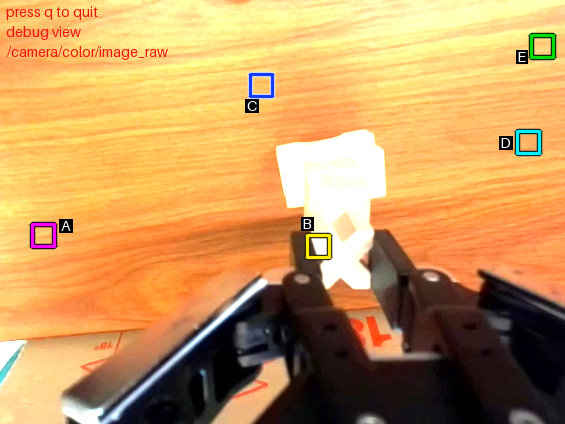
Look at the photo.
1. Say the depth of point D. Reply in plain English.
Maybe 0.296 meters.
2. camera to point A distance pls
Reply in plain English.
The camera is 0.317 meters from point A.
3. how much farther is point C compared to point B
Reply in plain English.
by 0.127 meters
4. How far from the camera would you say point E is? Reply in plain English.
I'd say 0.278 meters.
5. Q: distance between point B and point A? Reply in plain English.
It comes to 0.248 meters.
